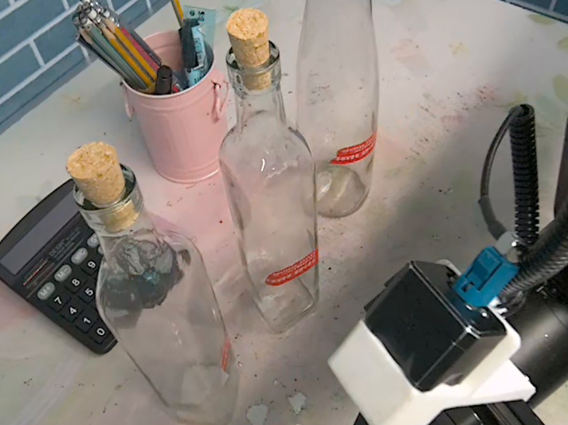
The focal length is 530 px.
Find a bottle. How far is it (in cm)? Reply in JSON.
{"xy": [264, 154], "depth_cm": 34.2}
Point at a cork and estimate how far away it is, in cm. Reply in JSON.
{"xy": [248, 21], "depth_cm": 28.3}
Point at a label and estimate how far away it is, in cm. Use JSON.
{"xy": [307, 263], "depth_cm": 43.2}
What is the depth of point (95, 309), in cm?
49.6
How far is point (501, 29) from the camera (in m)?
0.710
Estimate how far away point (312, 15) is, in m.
0.402
